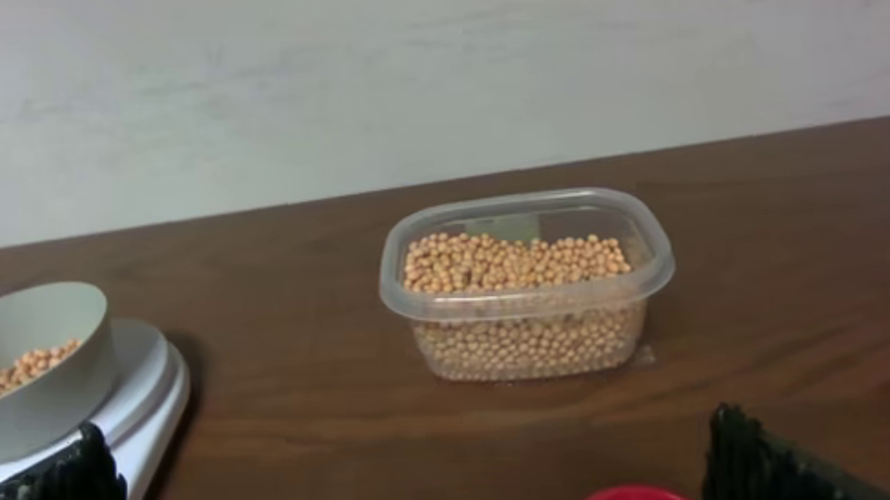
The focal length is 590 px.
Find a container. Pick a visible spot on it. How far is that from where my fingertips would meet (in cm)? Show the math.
Where the fingertips would meet: at (397, 490), depth ≈ 9.5 cm
Container: at (539, 331), depth ≈ 32.1 cm
Forward = object depth − fingertip depth = 32.1 − 9.5 = 22.6 cm
Right of the fingertips ≈ 7.7 cm
Down from the fingertips ≈ -0.3 cm
Distance = √(forward² + right² + down²) = √(22.6² + 7.7² + (-0.3)²) = 23.9 cm
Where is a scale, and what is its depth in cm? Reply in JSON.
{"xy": [139, 413], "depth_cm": 33.7}
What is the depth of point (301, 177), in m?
0.626
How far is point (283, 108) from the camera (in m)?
0.587
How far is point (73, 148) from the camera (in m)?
0.615
